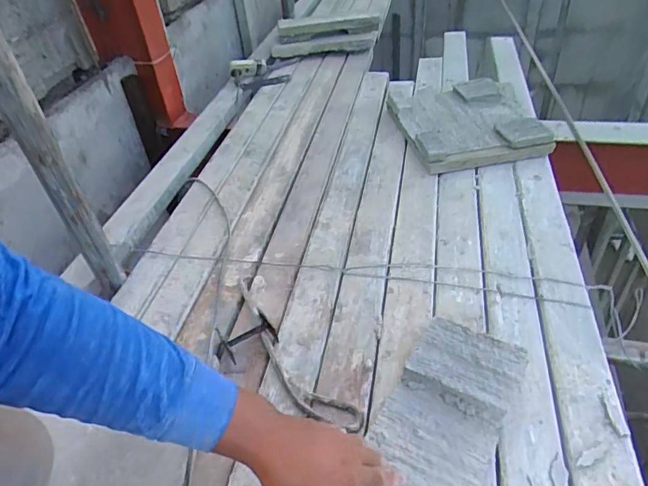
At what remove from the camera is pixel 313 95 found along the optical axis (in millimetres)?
1510

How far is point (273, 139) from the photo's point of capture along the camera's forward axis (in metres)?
1.263

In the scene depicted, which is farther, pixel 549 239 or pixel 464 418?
pixel 549 239

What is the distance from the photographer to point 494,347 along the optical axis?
2.095 feet

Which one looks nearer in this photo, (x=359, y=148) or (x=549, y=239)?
(x=549, y=239)

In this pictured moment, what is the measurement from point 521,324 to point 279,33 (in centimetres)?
144.9

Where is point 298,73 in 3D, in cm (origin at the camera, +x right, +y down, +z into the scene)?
(-8.9, -58.0, 163.5)

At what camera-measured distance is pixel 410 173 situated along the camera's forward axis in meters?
1.070

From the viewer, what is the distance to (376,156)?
1.151 metres

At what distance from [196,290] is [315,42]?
1174 millimetres

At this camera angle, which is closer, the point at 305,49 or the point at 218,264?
the point at 218,264

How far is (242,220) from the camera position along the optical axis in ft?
3.331

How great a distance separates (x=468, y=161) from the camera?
3.520 feet

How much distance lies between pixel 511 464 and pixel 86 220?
0.728 metres

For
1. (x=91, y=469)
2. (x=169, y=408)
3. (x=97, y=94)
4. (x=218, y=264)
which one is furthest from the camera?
(x=97, y=94)

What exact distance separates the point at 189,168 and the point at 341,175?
0.407 m

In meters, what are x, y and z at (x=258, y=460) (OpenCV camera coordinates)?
(-0.056, 0.187, 0.410)

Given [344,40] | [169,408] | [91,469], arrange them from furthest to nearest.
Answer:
[344,40] > [91,469] > [169,408]

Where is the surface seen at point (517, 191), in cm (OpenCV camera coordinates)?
(40.6, -10.8, 100.2)

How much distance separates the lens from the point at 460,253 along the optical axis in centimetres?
86.6

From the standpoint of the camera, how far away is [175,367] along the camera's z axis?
1.297ft

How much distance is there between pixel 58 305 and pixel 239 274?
53.2 cm

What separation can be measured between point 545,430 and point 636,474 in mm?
103
